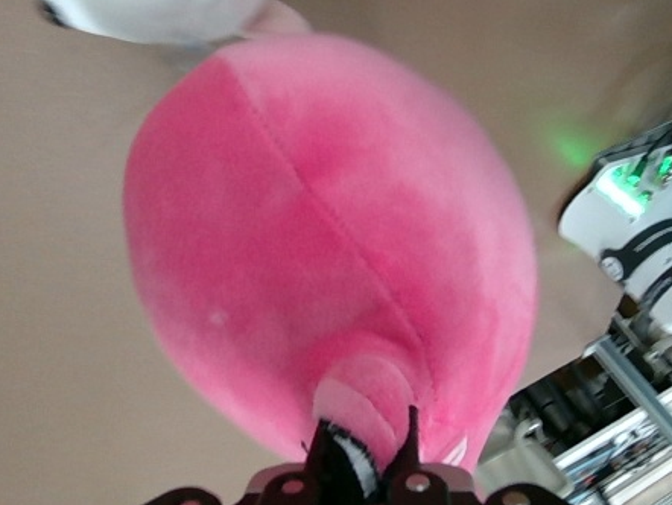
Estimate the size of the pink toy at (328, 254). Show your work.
Physical size ≈ 12.5 cm
Endpoints: (133, 261), (532, 247)
Apparent size = √((532 - 133)² + (261 - 247)²) = 399 px
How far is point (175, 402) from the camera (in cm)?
74.5
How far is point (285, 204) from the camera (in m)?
0.167
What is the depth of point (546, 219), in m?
0.907
